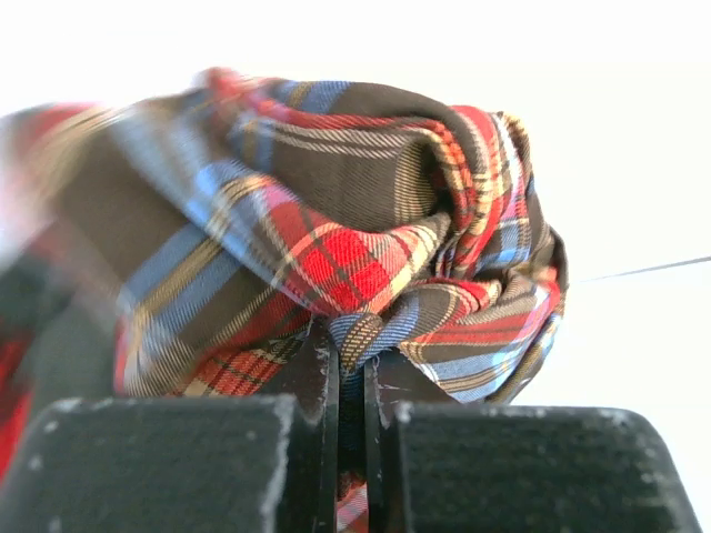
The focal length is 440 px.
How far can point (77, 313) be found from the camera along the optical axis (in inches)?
12.84

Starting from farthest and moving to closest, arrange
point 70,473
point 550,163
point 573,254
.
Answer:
point 573,254, point 550,163, point 70,473

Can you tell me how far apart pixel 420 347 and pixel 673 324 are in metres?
0.736

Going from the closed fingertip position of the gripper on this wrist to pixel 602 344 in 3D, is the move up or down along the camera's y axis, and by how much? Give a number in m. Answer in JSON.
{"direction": "down", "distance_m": 0.097}

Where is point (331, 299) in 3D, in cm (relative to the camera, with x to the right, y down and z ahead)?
(-0.6, 0.8, 10.5)

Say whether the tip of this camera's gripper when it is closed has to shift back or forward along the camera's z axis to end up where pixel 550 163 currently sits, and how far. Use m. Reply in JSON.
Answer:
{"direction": "forward", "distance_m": 0.287}

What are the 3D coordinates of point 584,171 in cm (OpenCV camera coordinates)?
(24.6, -10.3, 46.4)

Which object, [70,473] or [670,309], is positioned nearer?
[70,473]

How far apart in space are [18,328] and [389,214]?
354mm

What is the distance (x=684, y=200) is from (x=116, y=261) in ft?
2.271

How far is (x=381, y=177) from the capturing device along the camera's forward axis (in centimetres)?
12.2

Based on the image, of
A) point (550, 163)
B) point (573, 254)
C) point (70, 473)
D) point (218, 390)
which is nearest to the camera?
point (70, 473)

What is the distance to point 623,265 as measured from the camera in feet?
2.336

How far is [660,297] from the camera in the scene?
27.49 inches

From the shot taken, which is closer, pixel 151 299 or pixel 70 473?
pixel 70 473

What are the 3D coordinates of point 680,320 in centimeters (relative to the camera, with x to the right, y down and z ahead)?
(51.3, 8.5, 67.8)

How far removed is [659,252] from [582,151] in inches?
15.34

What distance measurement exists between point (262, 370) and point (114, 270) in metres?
0.056

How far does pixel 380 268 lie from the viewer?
10.8 centimetres

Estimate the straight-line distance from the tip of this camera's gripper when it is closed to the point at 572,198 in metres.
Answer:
0.448

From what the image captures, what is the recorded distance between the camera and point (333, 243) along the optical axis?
0.352 feet

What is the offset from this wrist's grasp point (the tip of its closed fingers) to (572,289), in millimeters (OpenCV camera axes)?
(343, 18, 532)

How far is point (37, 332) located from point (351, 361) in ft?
1.121

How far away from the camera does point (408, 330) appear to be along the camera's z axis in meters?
0.113

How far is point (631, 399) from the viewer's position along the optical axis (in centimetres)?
59.2

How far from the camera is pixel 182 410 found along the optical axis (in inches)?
1.34

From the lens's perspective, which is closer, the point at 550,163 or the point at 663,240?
the point at 550,163
